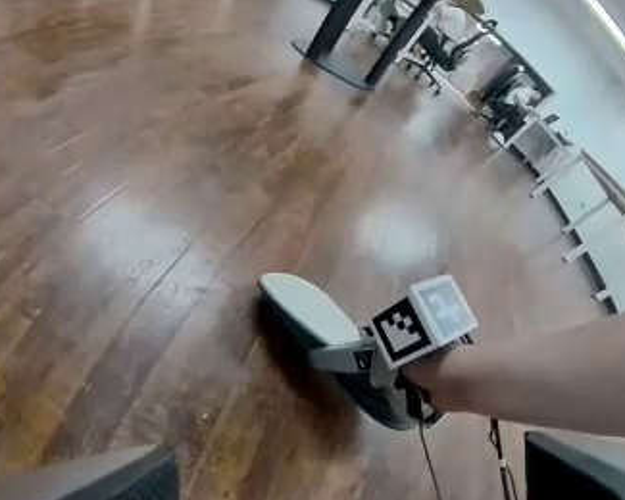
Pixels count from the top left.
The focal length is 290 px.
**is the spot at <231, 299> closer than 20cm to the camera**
No.

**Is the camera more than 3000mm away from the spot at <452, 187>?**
No.

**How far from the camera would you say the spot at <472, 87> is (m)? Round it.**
5.37m.

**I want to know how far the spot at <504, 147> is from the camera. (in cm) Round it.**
466cm.

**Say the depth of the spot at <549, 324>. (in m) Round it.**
1.12m.

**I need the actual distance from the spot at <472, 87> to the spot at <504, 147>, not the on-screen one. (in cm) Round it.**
172cm.

